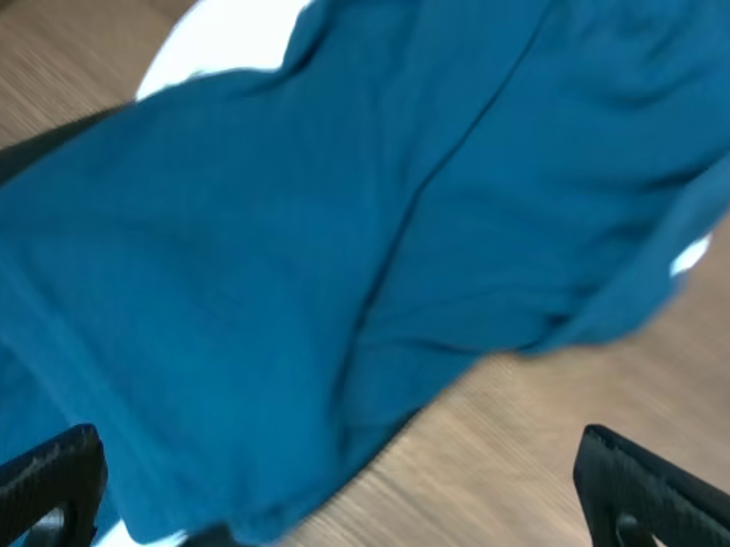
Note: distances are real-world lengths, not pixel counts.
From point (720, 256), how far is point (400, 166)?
18.4 centimetres

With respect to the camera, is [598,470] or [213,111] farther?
[213,111]

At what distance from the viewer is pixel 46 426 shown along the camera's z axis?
18.8cm

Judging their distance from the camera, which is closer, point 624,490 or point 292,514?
point 624,490

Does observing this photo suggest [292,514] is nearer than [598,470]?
No

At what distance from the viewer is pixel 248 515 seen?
0.610 feet

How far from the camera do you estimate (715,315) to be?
0.839 feet

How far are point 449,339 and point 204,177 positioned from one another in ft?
0.402

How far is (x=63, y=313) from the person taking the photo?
18.9 centimetres

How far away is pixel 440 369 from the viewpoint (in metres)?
0.213

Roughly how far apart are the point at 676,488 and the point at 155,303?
0.173 m

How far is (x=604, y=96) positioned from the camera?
0.233 m

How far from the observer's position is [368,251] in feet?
0.634

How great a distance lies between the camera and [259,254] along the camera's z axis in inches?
7.53

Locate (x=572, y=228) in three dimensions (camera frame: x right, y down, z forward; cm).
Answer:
(9.3, -2.0, 22.6)

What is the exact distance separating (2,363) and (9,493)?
0.502ft

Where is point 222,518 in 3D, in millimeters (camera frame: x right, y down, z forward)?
(-54, 93, 183)

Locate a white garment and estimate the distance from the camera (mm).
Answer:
[215, 47], 233 mm
